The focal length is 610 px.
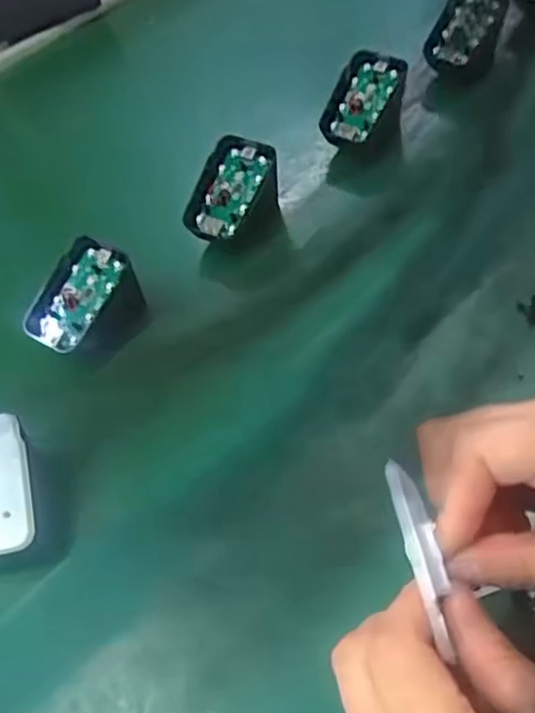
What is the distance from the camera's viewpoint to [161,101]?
2.418ft

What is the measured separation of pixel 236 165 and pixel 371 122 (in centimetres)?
10.5

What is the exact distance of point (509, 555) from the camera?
18.5 cm

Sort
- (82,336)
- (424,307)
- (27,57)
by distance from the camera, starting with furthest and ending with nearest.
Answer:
(27,57)
(424,307)
(82,336)

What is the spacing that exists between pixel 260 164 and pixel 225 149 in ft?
0.091

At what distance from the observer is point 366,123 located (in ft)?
1.563

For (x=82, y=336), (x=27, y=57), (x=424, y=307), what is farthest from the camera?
(x=27, y=57)

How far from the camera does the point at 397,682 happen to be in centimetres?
15.3

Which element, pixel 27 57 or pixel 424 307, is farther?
pixel 27 57

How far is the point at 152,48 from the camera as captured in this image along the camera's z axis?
68.0cm

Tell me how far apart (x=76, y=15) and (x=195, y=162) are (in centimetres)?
21.7

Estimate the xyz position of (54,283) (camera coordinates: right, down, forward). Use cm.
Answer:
(-12.2, -3.7, 41.0)

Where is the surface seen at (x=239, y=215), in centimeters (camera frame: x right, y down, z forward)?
(-1.3, -8.4, 43.4)

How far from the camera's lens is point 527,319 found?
36.9 centimetres

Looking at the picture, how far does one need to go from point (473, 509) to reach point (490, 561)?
0.022 meters

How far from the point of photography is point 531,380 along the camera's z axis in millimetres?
342

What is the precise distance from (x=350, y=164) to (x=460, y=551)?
1.155 feet

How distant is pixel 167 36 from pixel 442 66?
11.41 inches

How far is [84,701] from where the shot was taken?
10.68 inches

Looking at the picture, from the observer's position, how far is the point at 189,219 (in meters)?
0.445

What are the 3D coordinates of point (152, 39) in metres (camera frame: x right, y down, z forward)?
(-0.095, -0.276, 0.670)
